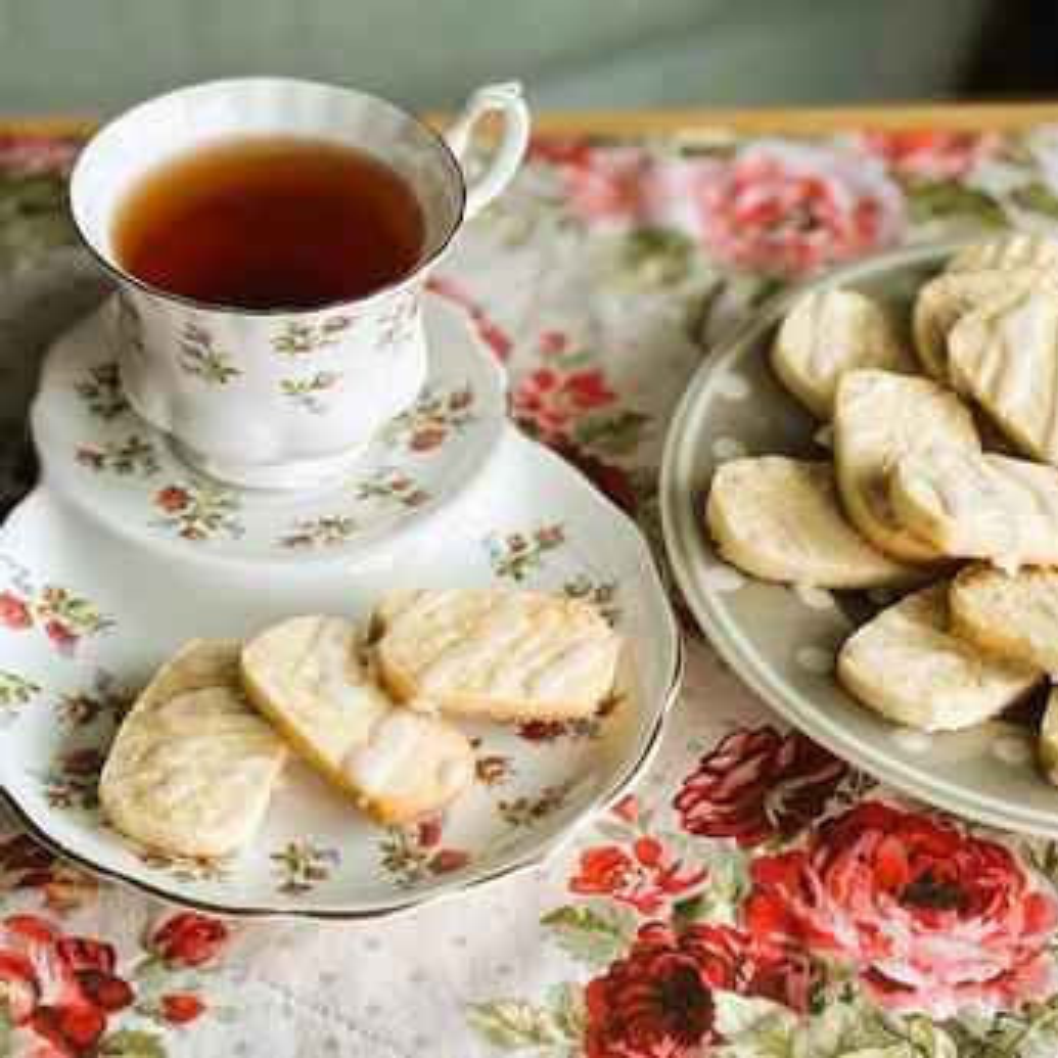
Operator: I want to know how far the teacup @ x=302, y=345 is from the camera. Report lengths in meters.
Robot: Depth: 0.63m.
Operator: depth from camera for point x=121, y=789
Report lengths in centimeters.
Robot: It's roughly 58cm from the lens.
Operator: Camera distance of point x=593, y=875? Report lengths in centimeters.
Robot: Roughly 62cm.
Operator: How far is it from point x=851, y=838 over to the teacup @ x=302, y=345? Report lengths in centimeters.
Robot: Roughly 16cm in a straight line.
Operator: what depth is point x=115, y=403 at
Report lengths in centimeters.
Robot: It's 67cm away.
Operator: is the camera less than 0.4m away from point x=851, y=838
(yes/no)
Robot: No
